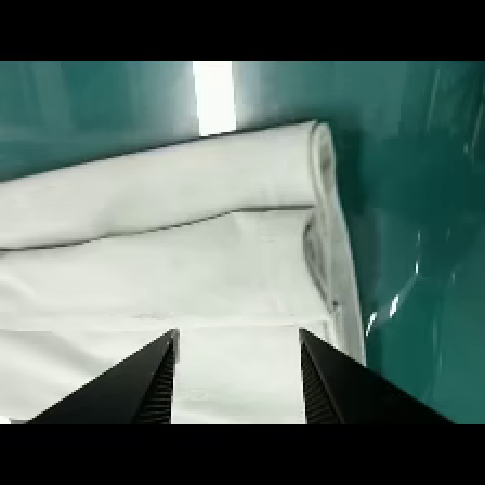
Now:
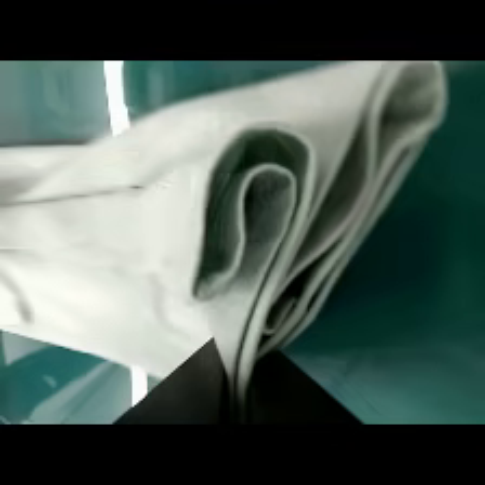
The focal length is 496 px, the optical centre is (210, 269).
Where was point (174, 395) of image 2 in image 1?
on the gripper
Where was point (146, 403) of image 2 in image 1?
on the gripper
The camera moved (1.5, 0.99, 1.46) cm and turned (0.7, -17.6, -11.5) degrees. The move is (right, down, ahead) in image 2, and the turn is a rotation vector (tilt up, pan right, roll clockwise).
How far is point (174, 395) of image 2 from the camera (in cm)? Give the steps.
In image 1: it moves with the camera, so can't triangulate
Estimated depth ≈ 11.6 cm
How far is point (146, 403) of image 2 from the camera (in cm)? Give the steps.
In image 1: it moves with the camera, so can't triangulate
Estimated depth ≈ 11.2 cm
